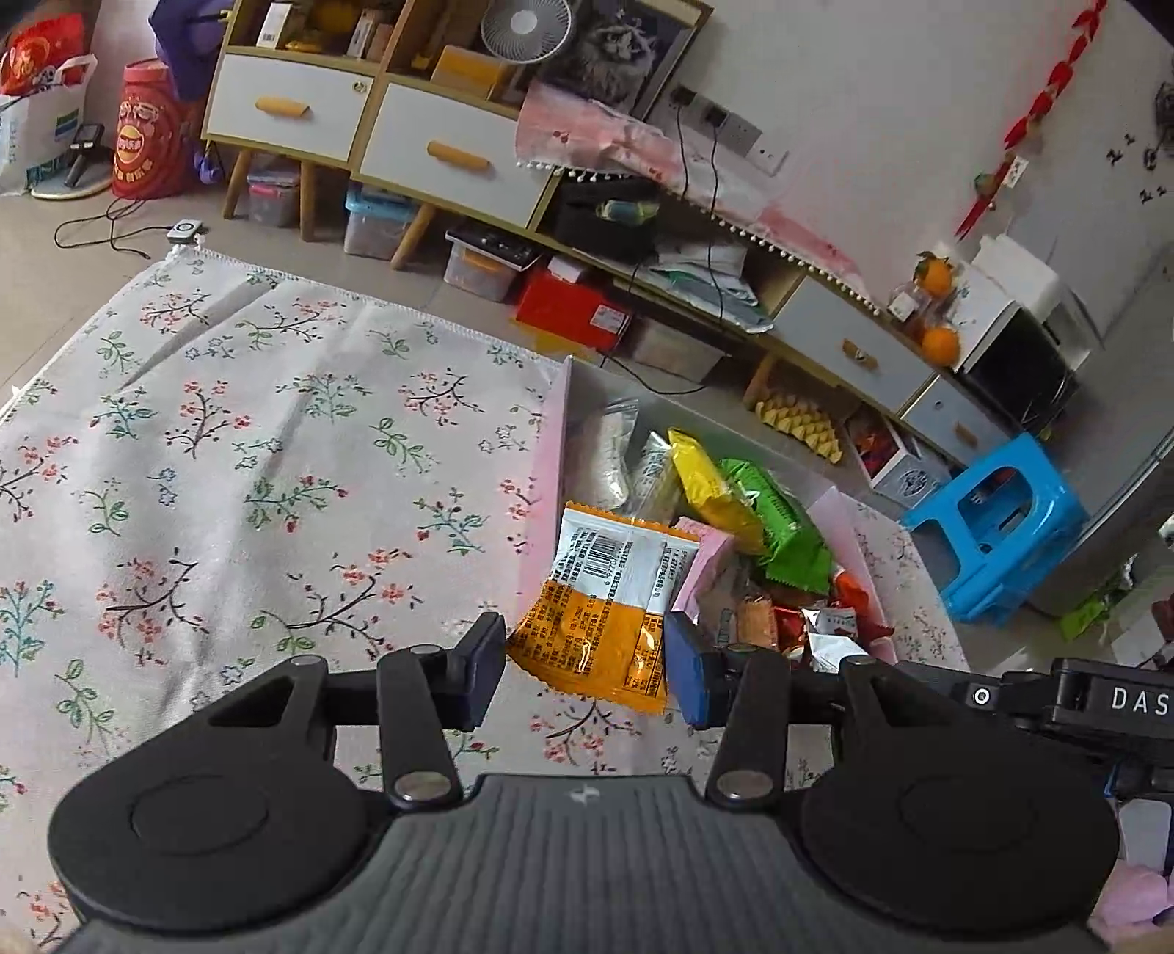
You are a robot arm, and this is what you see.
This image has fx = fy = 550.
depth of the pink box @ (x=551, y=456)
(a) 48.5cm
(b) 29.2cm
(c) 80.5cm
=> (b) 29.2cm
The floral tablecloth @ (x=243, y=470) or the red box @ (x=573, y=312), farther from camera?
(a) the red box
(b) the floral tablecloth
=> (a) the red box
The red box @ (x=573, y=312) and the floral tablecloth @ (x=243, y=470): distance?
(a) 59.4cm
(b) 93.7cm
=> (b) 93.7cm
What is the real-world size of the red box @ (x=573, y=312) at its longest?
(a) 106.5cm
(b) 10.6cm
(c) 22.9cm
(d) 49.3cm
=> (c) 22.9cm
